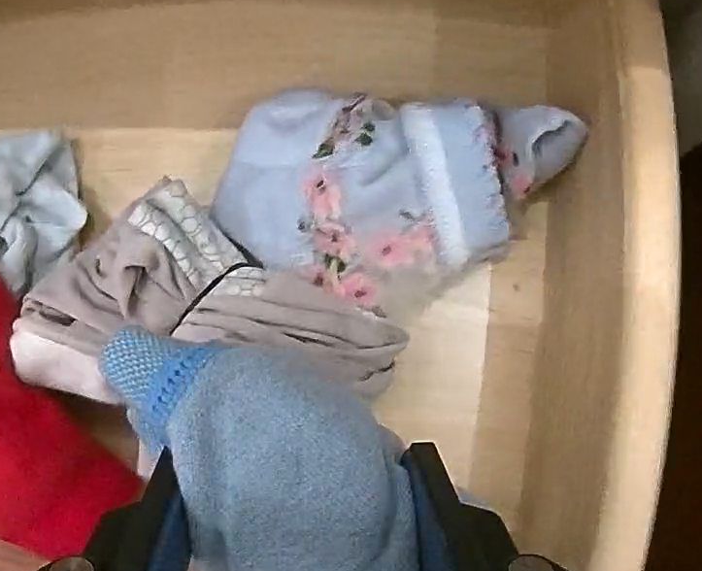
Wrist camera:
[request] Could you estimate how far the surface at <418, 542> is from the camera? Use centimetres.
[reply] ~9.7 centimetres
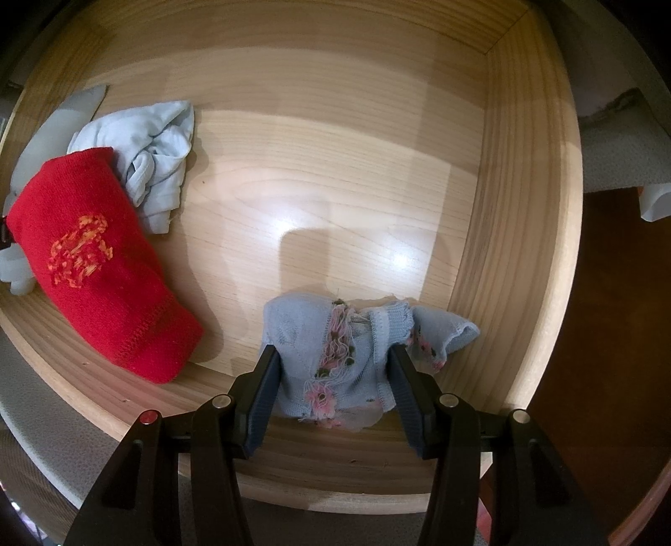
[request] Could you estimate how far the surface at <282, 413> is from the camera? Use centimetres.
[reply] ~10.5 centimetres
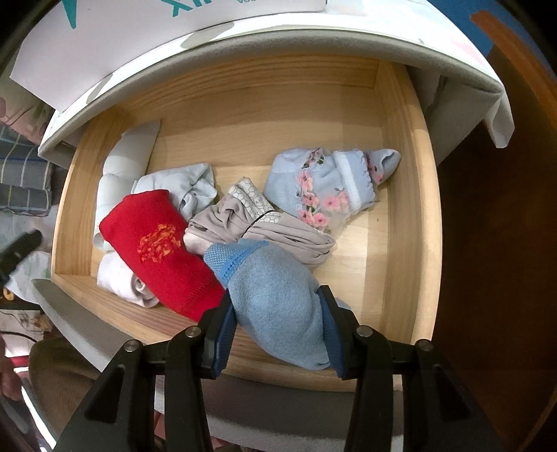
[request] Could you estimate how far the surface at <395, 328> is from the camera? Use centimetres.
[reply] ~11.9 centimetres
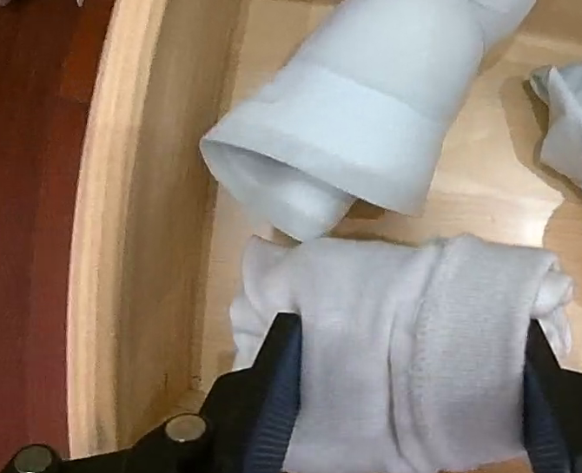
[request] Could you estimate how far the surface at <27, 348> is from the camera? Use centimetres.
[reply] ~53.9 centimetres
